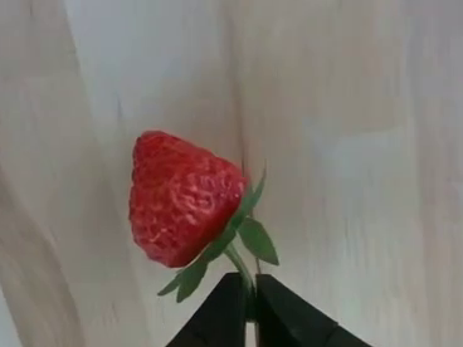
* **camera-to-red strawberry at x=189, y=184 distance (metres):** 0.108
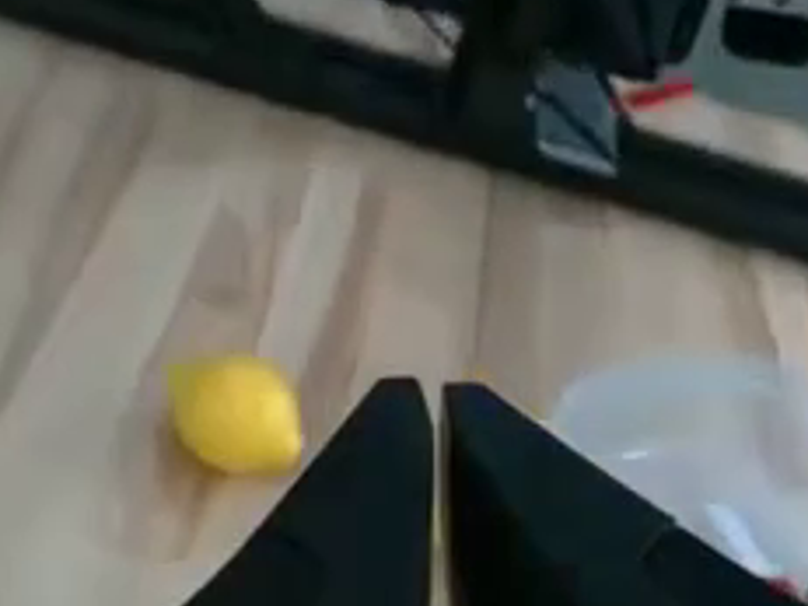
* **camera-to-lemon at x=236, y=418 distance (metres):** 0.423
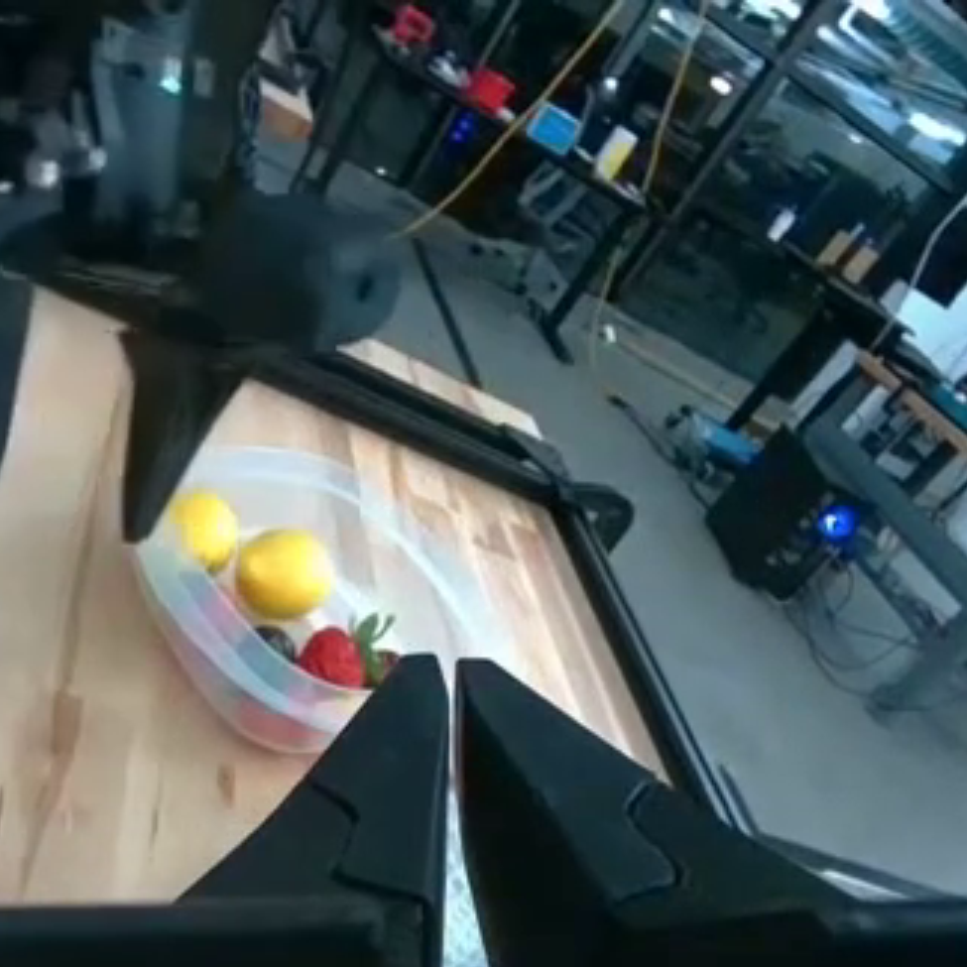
* **camera-to-lemon at x=287, y=575 distance (metres):** 0.457
